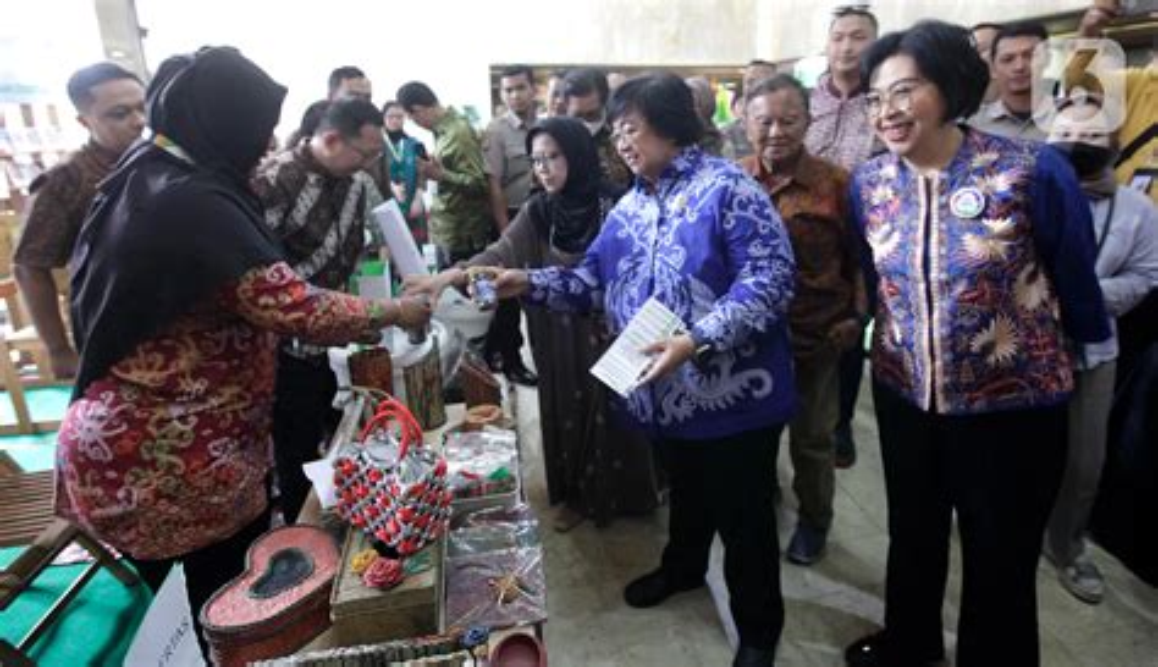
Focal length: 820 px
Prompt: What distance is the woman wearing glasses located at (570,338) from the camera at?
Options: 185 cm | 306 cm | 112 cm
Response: 306 cm

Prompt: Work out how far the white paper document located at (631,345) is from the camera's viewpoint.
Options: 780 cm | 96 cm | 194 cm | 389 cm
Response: 194 cm

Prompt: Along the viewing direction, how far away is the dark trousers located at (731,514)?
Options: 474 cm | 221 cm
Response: 221 cm

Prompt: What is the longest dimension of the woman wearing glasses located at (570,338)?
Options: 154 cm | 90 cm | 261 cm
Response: 154 cm

